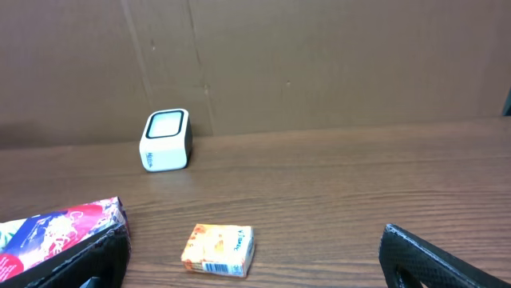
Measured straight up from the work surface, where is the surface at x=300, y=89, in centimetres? 10.0 cm
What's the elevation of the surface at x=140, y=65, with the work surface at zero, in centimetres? 18.8 cm
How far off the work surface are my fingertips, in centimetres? 18.3 cm
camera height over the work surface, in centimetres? 25.5 cm
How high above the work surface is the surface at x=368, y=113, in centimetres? 3.0 cm
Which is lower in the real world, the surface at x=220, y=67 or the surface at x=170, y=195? The surface at x=170, y=195
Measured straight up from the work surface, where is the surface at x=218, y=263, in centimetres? 2.3 cm
